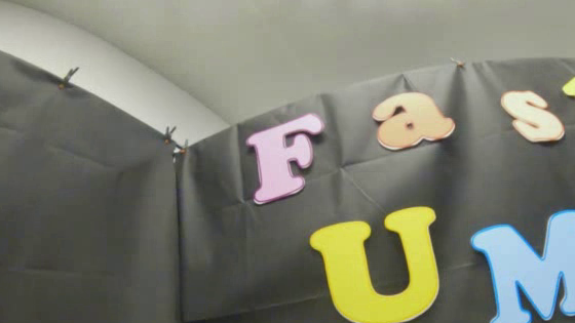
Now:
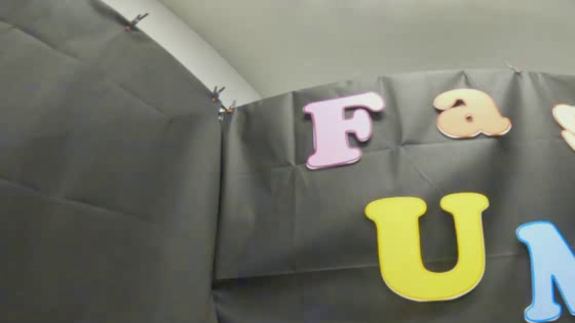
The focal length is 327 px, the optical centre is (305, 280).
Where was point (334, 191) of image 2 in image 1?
[282, 223]
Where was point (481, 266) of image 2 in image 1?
[434, 282]
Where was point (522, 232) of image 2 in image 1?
[477, 239]
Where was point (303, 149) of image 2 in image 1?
[250, 184]
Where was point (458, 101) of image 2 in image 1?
[398, 108]
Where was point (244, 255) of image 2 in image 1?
[206, 297]
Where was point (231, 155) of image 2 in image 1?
[186, 197]
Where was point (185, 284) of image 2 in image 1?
out of view
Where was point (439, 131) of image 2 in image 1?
[380, 145]
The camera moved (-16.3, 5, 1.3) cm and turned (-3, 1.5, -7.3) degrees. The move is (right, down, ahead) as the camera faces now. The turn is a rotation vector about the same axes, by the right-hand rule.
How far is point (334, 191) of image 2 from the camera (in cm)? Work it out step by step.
Match in image 1: (282, 223)
Lens distortion: too large to triangulate
Depth ≈ 100.1 cm
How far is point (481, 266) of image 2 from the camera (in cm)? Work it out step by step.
Match in image 1: (434, 282)
Lens distortion: too large to triangulate
Depth ≈ 79.7 cm
